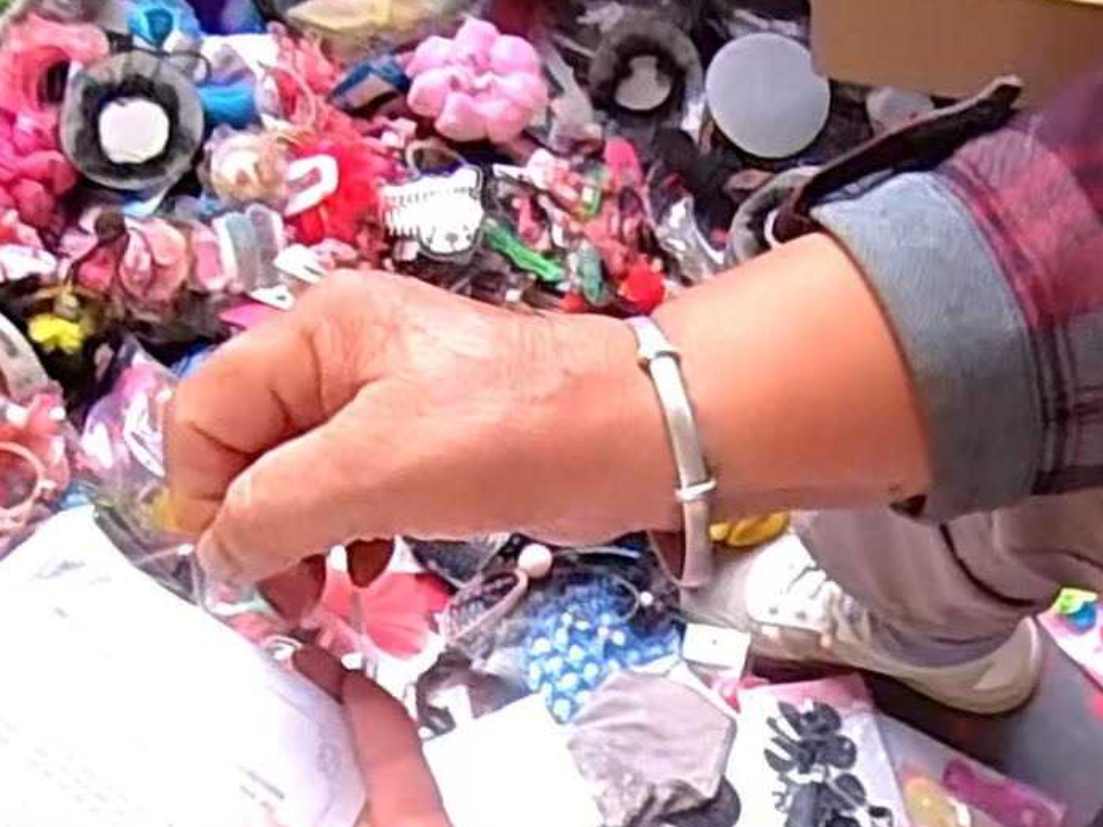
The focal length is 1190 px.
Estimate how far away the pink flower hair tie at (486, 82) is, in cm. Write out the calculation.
Edges: (407, 88), (548, 88)
True size ≈ 10.6 cm
Size in pixels = 548 - 407 = 141 px
Distance from the camera = focal length × true size / size in pixels = 1190 × 10.6 / 141 = 89.5 cm
